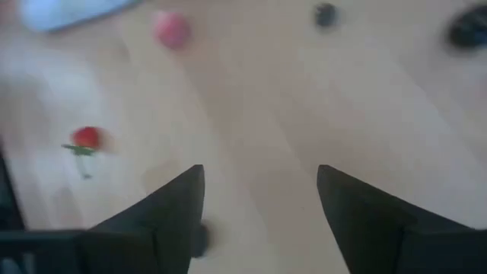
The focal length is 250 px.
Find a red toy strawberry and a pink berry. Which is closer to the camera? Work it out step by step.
Red toy strawberry: at (87, 136), depth ≈ 26.0 cm
Pink berry: at (171, 27), depth ≈ 22.3 cm
Compare the depths: 22.3 < 26.0
Closer: pink berry
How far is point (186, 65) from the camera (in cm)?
23.3
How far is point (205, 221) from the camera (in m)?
0.21
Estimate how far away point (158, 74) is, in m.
0.24
